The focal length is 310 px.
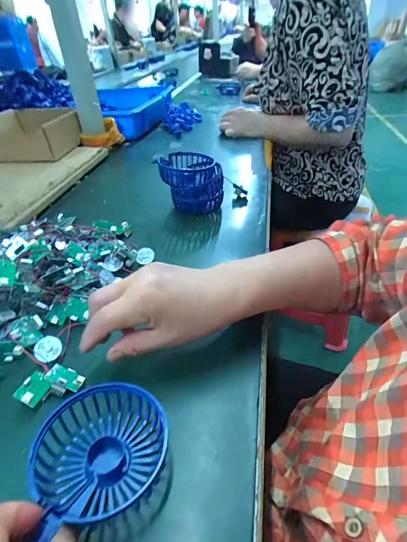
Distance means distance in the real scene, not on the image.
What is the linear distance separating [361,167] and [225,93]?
64.0 centimetres

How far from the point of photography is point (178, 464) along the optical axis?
0.23 meters

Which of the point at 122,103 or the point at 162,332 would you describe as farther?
the point at 122,103

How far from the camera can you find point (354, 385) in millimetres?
303

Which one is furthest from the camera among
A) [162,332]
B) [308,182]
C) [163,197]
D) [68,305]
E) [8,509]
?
[308,182]

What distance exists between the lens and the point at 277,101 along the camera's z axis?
0.73 meters

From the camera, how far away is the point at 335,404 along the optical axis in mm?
313

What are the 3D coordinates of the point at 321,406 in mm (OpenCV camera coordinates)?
(123, 141, 323)

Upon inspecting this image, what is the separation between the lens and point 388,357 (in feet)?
0.94

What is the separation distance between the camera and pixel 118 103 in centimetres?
99.8

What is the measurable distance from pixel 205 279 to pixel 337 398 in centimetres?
18.5

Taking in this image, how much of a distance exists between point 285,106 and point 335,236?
0.52m

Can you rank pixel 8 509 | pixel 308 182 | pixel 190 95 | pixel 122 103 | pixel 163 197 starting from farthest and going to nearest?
pixel 190 95, pixel 122 103, pixel 308 182, pixel 163 197, pixel 8 509

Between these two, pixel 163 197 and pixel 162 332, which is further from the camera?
pixel 163 197

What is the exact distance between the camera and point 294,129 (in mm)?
690

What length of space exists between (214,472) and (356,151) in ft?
2.67

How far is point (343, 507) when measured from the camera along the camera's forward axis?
0.24 m

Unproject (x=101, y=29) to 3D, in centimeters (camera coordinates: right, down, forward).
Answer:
(-61.7, -146.0, 187.7)

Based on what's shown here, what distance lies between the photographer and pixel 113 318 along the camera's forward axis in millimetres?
243

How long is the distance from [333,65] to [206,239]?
44.3cm

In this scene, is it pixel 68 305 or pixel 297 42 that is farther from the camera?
pixel 297 42

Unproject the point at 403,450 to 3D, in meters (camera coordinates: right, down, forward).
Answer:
(0.141, 0.127, 0.219)

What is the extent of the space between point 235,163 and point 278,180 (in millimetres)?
171
